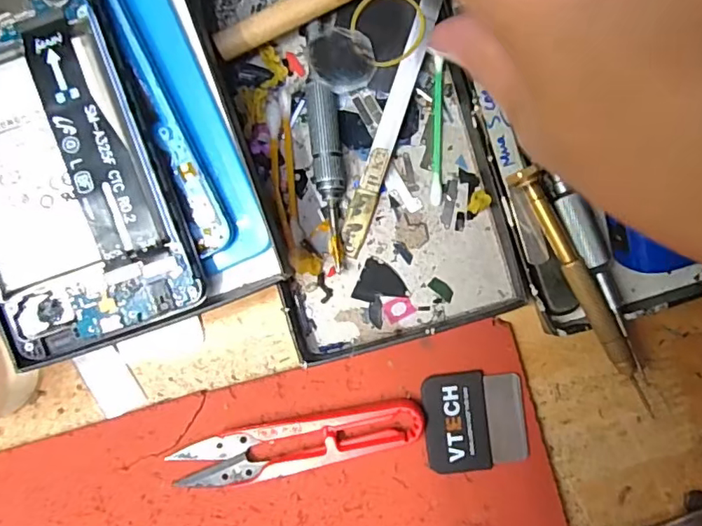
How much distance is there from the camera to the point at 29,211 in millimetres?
198

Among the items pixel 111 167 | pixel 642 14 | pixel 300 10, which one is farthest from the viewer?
pixel 300 10

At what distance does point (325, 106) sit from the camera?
225mm

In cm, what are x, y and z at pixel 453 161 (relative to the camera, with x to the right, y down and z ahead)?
(4.6, -4.6, 23.5)

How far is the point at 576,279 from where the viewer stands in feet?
0.69

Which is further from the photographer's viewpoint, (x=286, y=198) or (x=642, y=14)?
(x=286, y=198)

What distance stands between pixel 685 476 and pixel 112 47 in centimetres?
28.6

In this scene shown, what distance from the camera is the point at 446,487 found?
8.94 inches

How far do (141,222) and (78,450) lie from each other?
0.11 m

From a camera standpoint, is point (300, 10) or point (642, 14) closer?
point (642, 14)

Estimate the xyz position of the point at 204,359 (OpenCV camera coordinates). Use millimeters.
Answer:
(-62, 42, 242)

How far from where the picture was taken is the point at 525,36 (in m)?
0.10

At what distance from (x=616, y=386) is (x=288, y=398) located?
14.2cm

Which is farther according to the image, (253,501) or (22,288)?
(253,501)

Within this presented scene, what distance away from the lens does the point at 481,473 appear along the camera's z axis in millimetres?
225

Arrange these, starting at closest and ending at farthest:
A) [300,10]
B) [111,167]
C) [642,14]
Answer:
[642,14], [111,167], [300,10]

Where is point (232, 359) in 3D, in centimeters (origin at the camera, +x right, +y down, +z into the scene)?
(-5.0, 4.2, 24.1)

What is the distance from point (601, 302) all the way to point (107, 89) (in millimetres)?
201

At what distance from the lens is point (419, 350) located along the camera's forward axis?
0.757ft

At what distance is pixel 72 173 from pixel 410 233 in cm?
13.1

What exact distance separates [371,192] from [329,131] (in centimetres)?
3.1

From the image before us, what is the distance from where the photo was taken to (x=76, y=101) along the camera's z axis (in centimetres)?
19.2

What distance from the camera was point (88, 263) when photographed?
20.1 cm
